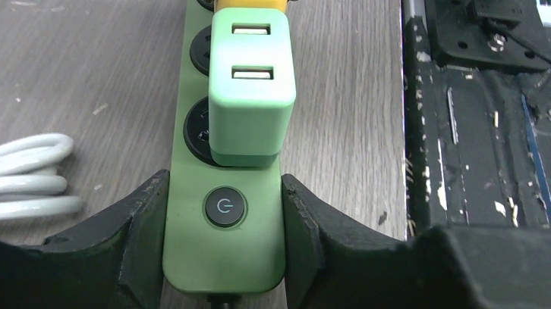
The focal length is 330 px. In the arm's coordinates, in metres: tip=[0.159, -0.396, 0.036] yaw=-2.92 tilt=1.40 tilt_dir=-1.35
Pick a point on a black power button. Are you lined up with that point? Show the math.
Black power button: at (225, 201)
Where the gripper would land, going straight down: (223, 180)
Offset right in the image: about 0.001 m
Offset up in the image: about -0.017 m
Image right, in the arm's axes = (cos(yaw), sin(yaw)) = (cos(-2.92), sin(-2.92)) = (-0.976, -0.220)
Image up, in the arm's axes = (-sin(yaw), cos(yaw)) = (0.220, -0.976)
Move = offset right * image right + offset up * image up = 0.001 * (-0.976, -0.220) + (-0.017) * (0.220, -0.976) = (-0.005, 0.016) m
New position = tip + move = (0.159, -0.396) + (-0.005, 0.016) = (0.154, -0.380) m
Distance to move = sqrt((-0.005)^2 + 0.016^2) = 0.017 m
Lined up (within 0.02 m)? 0.017 < 0.02, so yes
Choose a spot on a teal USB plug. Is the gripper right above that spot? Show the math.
Teal USB plug: at (252, 85)
Where the gripper would land, going straight down: (223, 180)
Offset right in the image: about 0.010 m
Offset up in the image: about 0.002 m
Image right, in the arm's axes = (cos(yaw), sin(yaw)) = (cos(-2.92), sin(-2.92)) = (-0.976, -0.220)
Image up, in the arm's axes = (-sin(yaw), cos(yaw)) = (0.220, -0.976)
Move = offset right * image right + offset up * image up = 0.010 * (-0.976, -0.220) + 0.002 * (0.220, -0.976) = (-0.009, -0.004) m
New position = tip + move = (0.159, -0.396) + (-0.009, -0.004) = (0.150, -0.400) m
Distance to move = sqrt((-0.009)^2 + (-0.004)^2) = 0.010 m
Lined up (within 0.02 m)? 0.010 < 0.02, so yes
